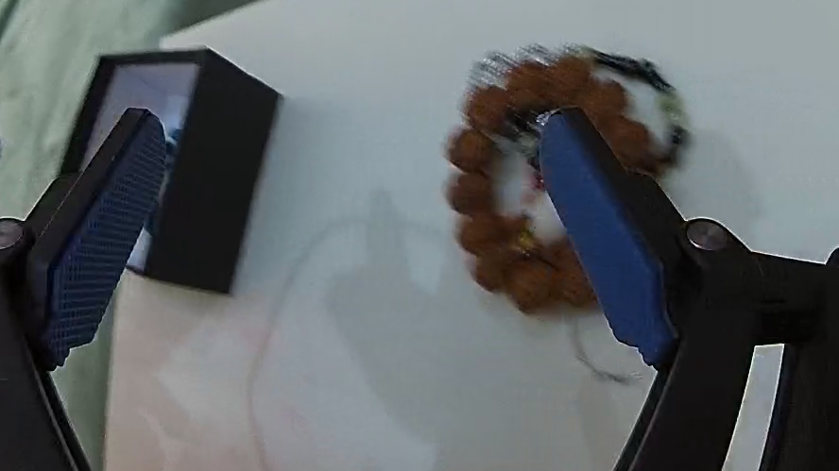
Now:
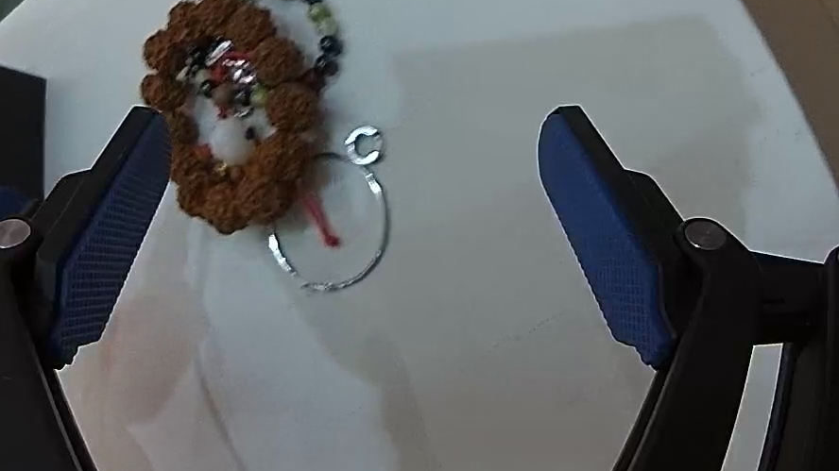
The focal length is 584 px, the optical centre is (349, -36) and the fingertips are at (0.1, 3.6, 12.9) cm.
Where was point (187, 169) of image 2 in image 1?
[488, 238]
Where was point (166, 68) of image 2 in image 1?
[487, 125]
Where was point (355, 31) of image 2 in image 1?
[703, 127]
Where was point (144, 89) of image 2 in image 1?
[456, 142]
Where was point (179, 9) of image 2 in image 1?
[521, 68]
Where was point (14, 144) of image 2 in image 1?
[236, 155]
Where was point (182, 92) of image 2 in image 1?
[492, 152]
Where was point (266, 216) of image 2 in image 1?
[591, 303]
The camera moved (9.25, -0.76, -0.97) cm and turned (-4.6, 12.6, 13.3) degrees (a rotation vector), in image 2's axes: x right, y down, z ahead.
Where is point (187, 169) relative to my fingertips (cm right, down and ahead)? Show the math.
In image 1: (488, 238)
Lens distortion: too large to triangulate
Estimated depth ≈ 21.6 cm
Right of the camera ≈ -6.4 cm
Down from the camera ≈ 8.2 cm
Offset = (right, down, depth) − fingertips = (-6.4, 8.2, 21.6) − (0.1, 3.6, 12.9) = (-6.5, 4.6, 8.7) cm
Between the fingers? no
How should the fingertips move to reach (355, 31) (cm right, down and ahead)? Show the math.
In image 1: (703, 127)
Lens distortion: too large to triangulate
Estimated depth ≈ 21.3 cm
Right of the camera = (x − centre x) × depth / focal length = (355 − 349) × 21.3 / 584 = 0.2 cm
Down from the camera = (y − centre y) × depth / focal length = (31 − (-36)) × 21.3 / 584 = 2.4 cm
Offset = (right, down, depth) − fingertips = (0.2, 2.4, 21.3) − (0.1, 3.6, 12.9) = (0.1, -1.2, 8.4) cm
Between the fingers? no
